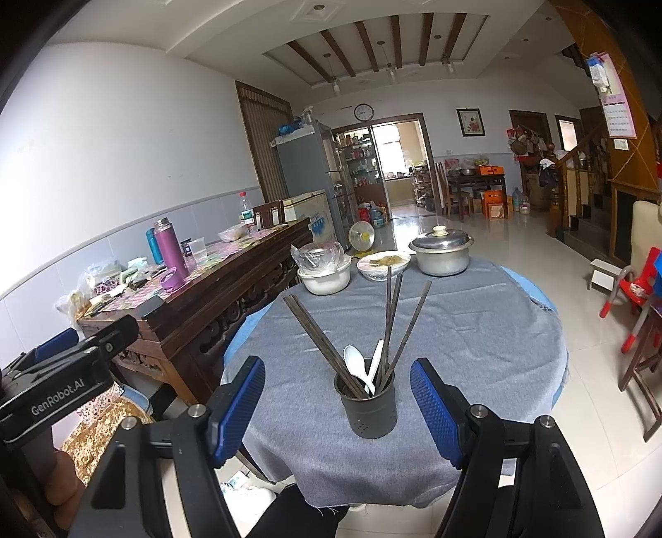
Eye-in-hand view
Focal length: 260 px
Question: I'm curious how wide the plastic bag at 315,258 is. [cm] Number only.
Answer: 10.5

Question: What's the camera depth reading for the carved wooden sideboard? [cm] Number only.
Answer: 54.4

Question: How long is the plastic bag at 315,258 in actual size? [cm] Number only.
Answer: 15.9

Question: The grey cloth and the plastic bag at 315,258: which is further from the camera?
Answer: plastic bag

